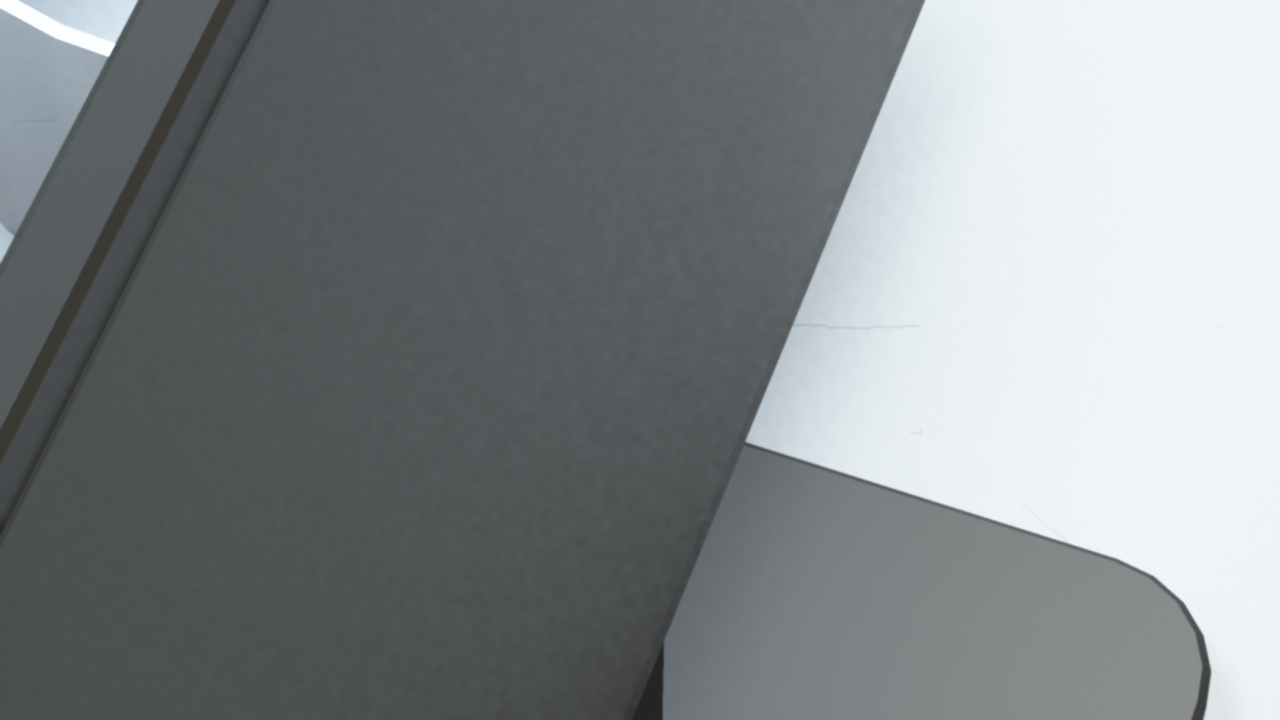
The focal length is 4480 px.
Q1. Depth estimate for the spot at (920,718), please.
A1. 85.4 centimeters

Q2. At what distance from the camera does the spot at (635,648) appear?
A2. 69.5 centimeters

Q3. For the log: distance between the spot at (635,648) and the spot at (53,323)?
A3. 33.3 centimeters

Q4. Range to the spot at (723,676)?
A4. 85.9 centimeters

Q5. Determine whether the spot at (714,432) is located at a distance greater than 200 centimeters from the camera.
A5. no

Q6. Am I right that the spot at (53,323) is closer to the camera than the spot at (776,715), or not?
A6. yes

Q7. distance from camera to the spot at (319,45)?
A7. 41.6 centimeters

